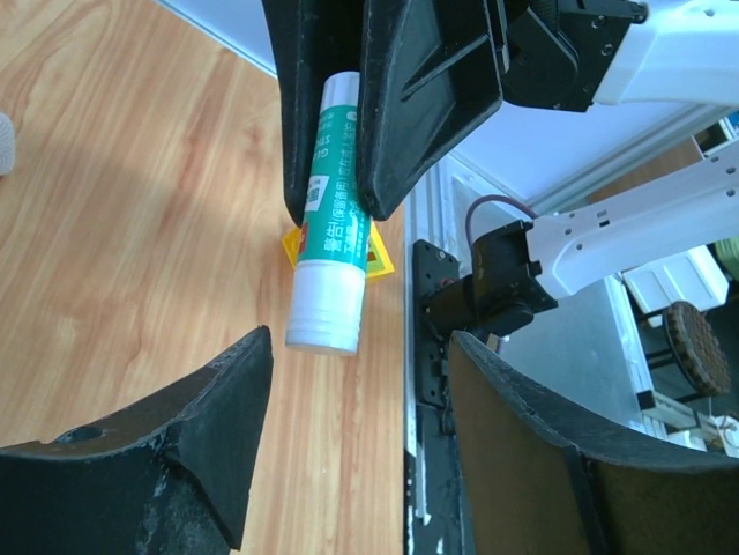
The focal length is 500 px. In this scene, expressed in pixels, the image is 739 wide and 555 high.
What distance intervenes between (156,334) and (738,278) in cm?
429.4

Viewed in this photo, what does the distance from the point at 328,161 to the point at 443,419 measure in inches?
15.94

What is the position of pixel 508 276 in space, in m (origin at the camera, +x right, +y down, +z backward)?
(0.127, 0.000, -0.455)

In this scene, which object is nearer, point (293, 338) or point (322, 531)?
point (293, 338)

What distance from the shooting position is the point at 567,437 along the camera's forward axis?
74mm

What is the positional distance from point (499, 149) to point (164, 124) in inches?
19.66

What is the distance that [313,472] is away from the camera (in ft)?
1.28

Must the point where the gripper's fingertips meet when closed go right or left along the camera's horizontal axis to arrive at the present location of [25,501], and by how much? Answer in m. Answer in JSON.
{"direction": "left", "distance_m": 0.028}

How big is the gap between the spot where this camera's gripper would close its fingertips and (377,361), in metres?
0.34

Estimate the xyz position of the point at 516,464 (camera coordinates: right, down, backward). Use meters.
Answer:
(0.025, 0.032, -0.084)

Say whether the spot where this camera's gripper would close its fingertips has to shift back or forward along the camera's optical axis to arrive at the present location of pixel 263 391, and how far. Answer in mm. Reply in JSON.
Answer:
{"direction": "back", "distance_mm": 19}

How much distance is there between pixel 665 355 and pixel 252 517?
175.7 centimetres

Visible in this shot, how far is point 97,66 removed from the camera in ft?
1.37

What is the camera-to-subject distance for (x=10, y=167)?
31.8 cm

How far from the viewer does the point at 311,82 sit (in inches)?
6.05

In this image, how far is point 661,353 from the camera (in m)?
1.71

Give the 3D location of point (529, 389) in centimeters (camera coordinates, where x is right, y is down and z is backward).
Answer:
(3.2, 2.2, -9.9)

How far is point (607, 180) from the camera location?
2.543 feet

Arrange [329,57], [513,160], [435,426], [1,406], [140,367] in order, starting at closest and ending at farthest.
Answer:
[329,57] → [1,406] → [140,367] → [435,426] → [513,160]

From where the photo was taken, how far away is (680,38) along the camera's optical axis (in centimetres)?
26.0

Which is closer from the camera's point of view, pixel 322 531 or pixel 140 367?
pixel 140 367

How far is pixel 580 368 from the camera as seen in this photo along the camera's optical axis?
0.74 m

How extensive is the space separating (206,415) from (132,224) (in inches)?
13.36

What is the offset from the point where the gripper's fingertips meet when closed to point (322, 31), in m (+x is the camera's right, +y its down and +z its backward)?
(-0.012, -0.098, -0.011)

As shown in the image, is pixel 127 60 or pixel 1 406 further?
pixel 127 60

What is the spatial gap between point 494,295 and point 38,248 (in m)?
0.37

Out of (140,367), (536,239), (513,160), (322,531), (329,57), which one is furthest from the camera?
(513,160)
